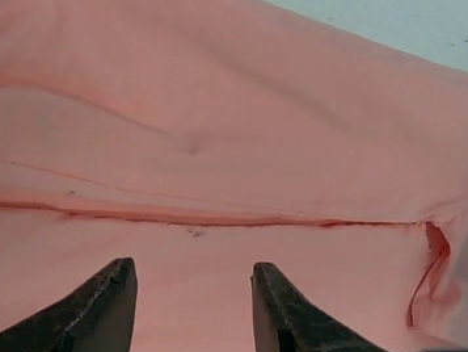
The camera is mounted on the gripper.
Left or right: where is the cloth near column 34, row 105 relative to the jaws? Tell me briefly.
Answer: The lateral correction needed for the cloth near column 34, row 105 is to the left.
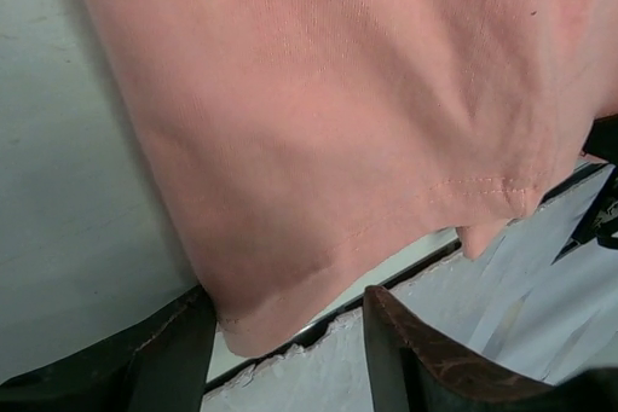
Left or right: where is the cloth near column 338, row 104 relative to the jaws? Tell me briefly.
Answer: The lateral correction needed for the cloth near column 338, row 104 is to the right.
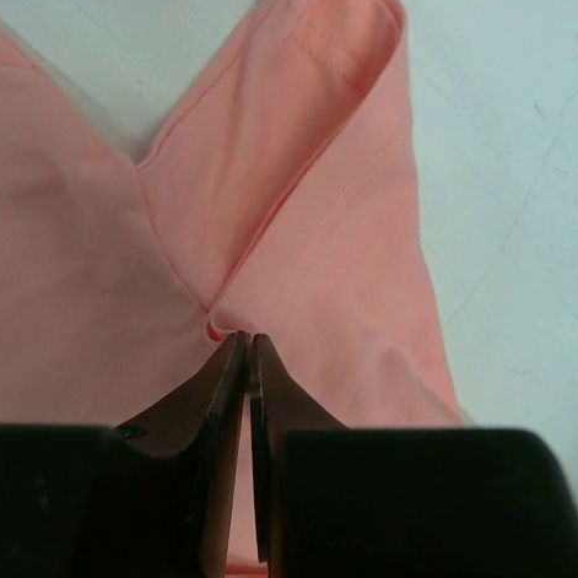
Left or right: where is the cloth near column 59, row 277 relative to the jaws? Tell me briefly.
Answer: The lateral correction needed for the cloth near column 59, row 277 is to the left.
